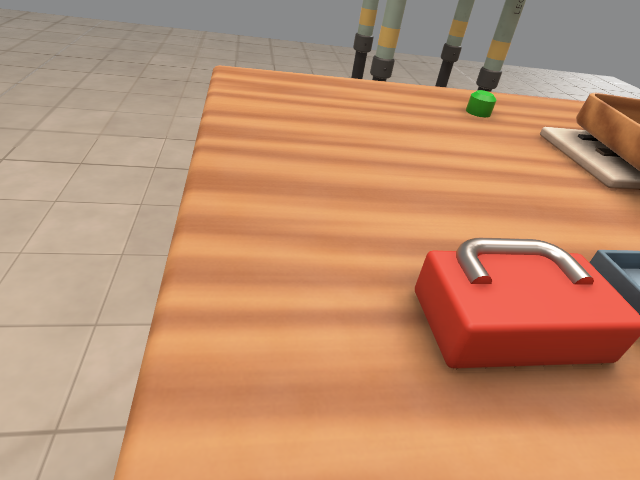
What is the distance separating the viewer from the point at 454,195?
306 millimetres

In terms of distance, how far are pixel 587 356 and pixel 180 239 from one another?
0.206 metres

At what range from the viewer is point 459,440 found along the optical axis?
15.5 centimetres

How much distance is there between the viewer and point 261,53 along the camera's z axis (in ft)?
11.724

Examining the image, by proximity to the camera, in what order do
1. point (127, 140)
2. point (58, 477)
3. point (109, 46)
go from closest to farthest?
1. point (58, 477)
2. point (127, 140)
3. point (109, 46)

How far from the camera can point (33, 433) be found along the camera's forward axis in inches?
35.22

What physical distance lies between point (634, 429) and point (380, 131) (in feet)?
0.949

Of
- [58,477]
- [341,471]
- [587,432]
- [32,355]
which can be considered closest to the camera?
[341,471]

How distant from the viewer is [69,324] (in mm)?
1127

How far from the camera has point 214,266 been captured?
0.695ft

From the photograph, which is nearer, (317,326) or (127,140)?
(317,326)

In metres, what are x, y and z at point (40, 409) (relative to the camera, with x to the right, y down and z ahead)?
(-0.629, 0.381, 0.937)

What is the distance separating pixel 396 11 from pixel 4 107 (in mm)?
2143

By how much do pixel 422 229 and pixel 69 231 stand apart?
4.873 feet

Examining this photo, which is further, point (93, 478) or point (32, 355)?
point (32, 355)

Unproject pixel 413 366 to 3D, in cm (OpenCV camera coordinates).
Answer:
(4.0, 5.4, 17.9)

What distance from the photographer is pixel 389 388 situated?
0.552 feet

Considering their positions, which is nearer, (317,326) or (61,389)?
(317,326)

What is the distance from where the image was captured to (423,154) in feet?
1.172

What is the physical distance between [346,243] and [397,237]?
34 mm

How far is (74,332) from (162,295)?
1106 millimetres

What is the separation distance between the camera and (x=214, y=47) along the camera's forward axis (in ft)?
11.579

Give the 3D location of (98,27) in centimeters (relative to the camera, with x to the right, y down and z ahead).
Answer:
(-188.8, -181.1, 355.1)
